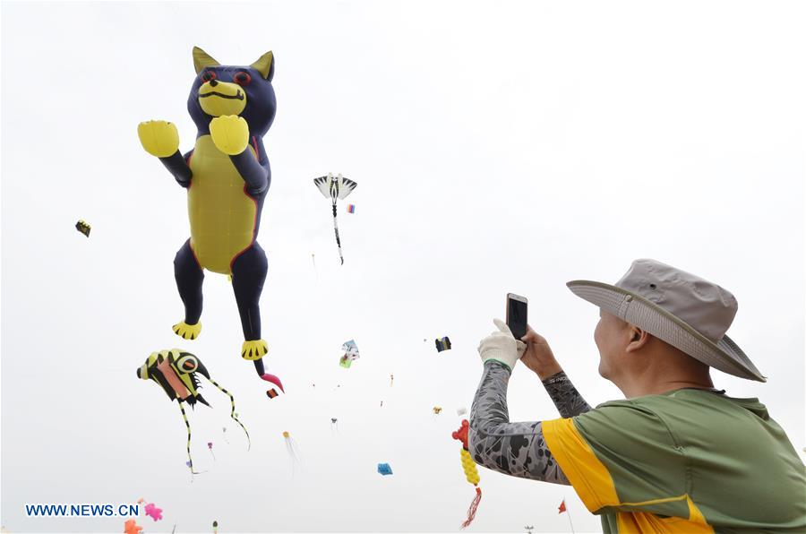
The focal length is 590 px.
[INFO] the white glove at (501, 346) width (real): 8.1 centimeters.
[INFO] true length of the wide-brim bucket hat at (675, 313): 37.6 centimeters.
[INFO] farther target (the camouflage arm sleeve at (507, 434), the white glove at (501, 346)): The white glove.
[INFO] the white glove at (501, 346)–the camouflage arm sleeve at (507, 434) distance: 24.9 centimeters.
